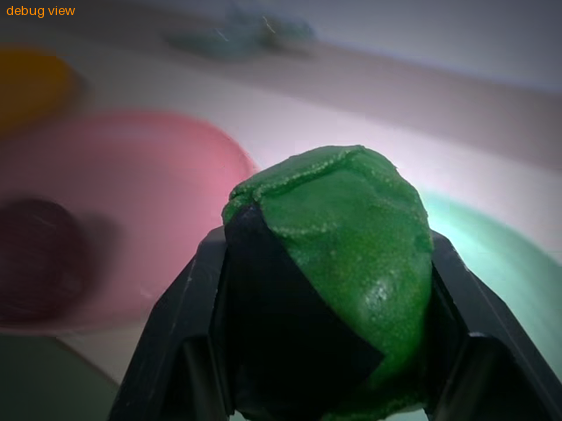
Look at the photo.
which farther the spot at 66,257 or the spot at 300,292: The spot at 66,257.
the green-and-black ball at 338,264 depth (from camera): 6.0 cm.
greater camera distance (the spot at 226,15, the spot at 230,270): The spot at 226,15.
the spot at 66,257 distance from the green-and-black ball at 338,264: 15.1 cm.
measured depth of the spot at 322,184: 7.0 cm.
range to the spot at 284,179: 7.1 cm.
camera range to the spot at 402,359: 6.1 cm.
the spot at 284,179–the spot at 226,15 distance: 55.3 cm.
